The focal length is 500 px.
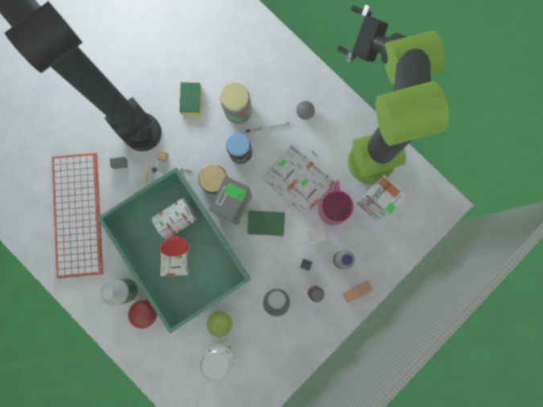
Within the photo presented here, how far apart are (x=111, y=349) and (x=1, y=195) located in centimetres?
55.4

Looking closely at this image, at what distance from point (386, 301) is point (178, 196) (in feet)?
2.460

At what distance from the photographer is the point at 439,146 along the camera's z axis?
223.5 cm

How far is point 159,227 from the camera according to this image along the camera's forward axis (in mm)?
1398

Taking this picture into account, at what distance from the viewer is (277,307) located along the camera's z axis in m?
1.437

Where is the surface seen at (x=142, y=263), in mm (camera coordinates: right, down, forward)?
(-372, 174, 1460)

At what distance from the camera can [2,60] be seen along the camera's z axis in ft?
5.070

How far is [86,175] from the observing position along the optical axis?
4.857ft

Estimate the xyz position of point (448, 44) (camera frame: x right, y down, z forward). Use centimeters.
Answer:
(82.4, -74.1, 229.3)

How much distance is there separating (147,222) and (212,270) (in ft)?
0.784

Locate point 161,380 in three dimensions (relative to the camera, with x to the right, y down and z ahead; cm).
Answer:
(-31.0, 50.0, 142.3)

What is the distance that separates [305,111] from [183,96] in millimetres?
362

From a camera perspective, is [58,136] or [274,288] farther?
[58,136]

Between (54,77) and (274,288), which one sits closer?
(274,288)

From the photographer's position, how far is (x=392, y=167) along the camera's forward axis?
1.349 metres

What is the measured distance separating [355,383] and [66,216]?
36.44 inches

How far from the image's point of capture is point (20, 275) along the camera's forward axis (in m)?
2.199

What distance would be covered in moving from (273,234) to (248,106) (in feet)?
1.211

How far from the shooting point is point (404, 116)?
3.181 feet

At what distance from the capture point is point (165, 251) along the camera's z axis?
4.645 feet
